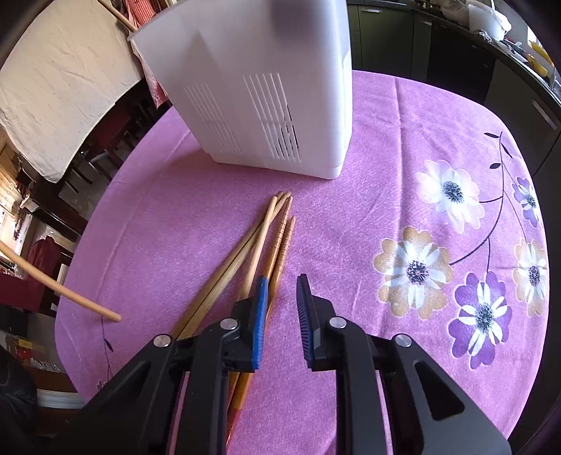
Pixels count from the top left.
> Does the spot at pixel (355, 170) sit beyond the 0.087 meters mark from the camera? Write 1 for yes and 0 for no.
1
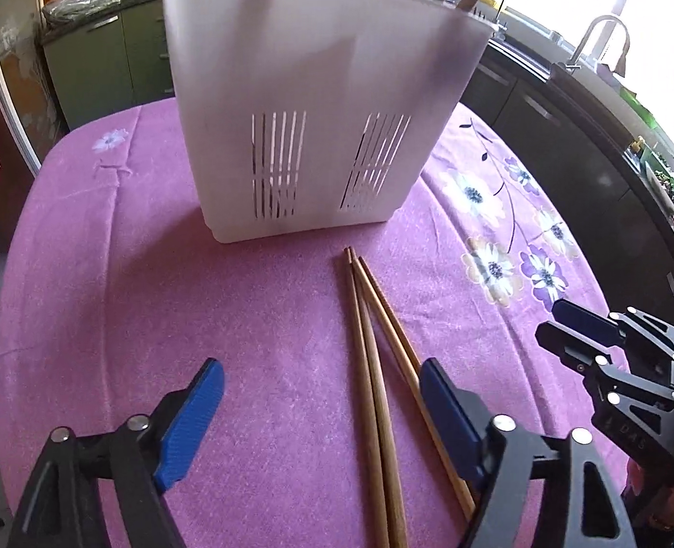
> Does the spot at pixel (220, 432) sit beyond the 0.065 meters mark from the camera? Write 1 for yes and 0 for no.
1
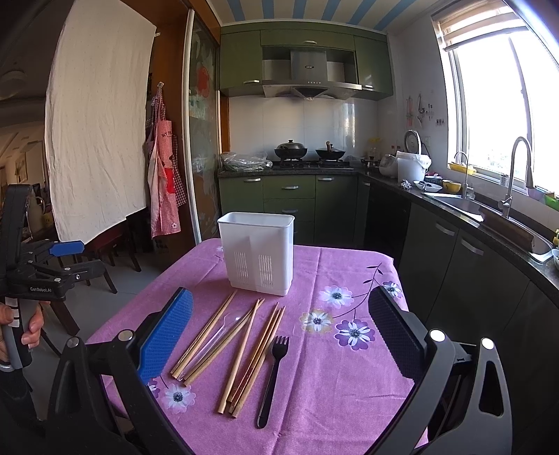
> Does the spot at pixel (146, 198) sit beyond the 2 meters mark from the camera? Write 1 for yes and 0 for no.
0
